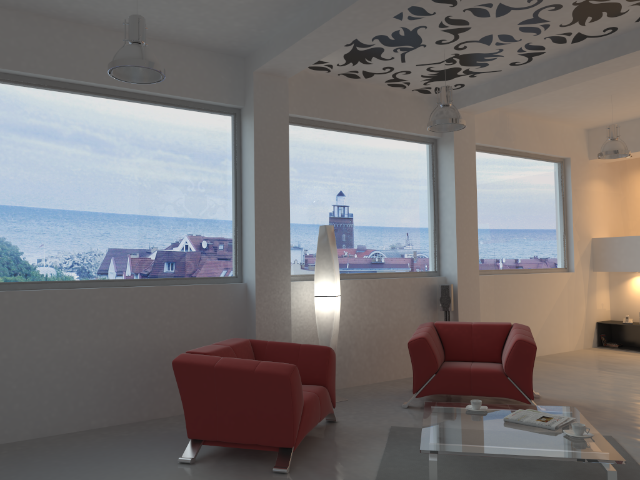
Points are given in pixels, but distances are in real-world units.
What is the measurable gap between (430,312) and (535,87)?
2894mm

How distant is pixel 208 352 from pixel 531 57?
4.41m

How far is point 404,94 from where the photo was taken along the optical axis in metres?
6.86

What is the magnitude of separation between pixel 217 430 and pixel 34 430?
5.61 ft

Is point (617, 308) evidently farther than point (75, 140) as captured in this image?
Yes

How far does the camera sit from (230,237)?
565cm

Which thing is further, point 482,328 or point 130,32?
point 482,328

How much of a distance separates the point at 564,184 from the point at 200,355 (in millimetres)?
6868

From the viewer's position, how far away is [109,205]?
16.5 ft

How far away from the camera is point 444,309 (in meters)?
6.77

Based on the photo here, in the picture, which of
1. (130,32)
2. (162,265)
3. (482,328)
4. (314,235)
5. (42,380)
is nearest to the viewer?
(130,32)

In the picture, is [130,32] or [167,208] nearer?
[130,32]

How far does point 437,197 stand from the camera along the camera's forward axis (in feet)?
23.7

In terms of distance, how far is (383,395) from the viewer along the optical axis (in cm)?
580

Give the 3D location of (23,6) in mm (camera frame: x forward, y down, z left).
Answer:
(4492, -1892, 2403)

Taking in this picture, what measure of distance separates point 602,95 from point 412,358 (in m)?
4.50

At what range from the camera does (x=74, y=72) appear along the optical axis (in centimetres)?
479

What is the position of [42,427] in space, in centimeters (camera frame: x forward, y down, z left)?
(453, 153, 227)

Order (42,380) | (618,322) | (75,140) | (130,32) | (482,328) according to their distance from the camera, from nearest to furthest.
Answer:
(130,32)
(42,380)
(75,140)
(482,328)
(618,322)

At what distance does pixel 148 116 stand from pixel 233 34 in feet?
3.63

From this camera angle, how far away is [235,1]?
446cm

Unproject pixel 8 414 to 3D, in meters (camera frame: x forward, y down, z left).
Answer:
(4.40, 1.39, 2.47)

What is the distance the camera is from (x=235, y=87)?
18.4ft
